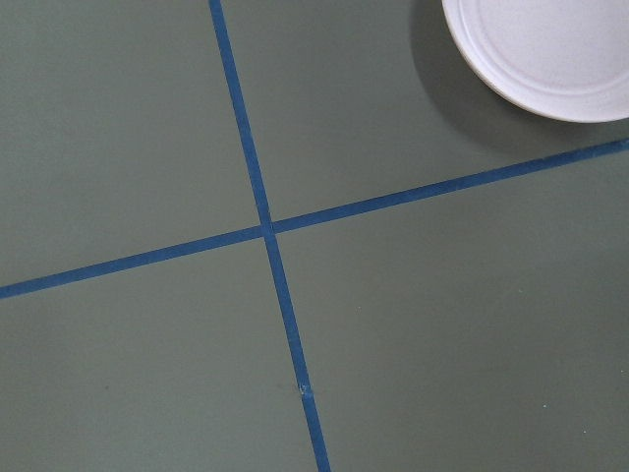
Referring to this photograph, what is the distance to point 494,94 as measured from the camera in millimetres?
382

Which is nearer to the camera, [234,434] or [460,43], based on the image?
[460,43]

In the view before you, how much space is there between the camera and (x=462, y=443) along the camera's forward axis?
0.375 metres

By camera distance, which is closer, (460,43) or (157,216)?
(460,43)

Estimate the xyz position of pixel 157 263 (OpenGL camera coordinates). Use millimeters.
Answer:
(-132, -20, -383)

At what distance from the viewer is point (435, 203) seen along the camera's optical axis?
380mm

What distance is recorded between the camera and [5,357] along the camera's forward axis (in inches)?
15.11

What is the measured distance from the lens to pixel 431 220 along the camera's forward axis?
14.97 inches

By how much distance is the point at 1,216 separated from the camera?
0.387 m

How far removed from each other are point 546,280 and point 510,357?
7.0cm

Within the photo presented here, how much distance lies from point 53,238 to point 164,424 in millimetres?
182

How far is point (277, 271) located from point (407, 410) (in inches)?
6.15

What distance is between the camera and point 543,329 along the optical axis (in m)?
0.376

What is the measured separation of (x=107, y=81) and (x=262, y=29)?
139 millimetres

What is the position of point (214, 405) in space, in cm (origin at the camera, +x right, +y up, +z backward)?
(-8.3, -13.8, -37.9)

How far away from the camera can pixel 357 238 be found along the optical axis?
15.00 inches

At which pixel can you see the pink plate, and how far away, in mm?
[550,49], 376 mm
